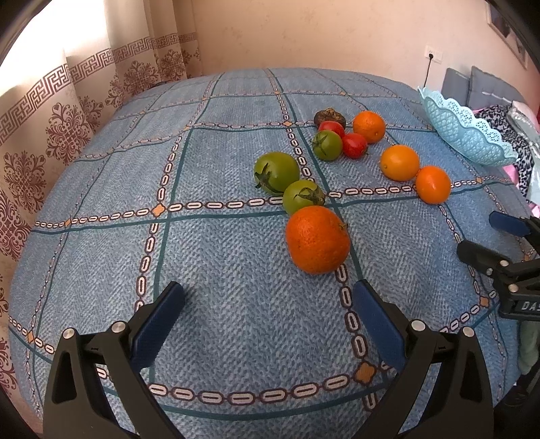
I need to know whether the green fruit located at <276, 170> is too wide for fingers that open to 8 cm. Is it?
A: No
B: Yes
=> A
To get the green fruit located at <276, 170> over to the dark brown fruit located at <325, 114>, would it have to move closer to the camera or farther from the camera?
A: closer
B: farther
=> B
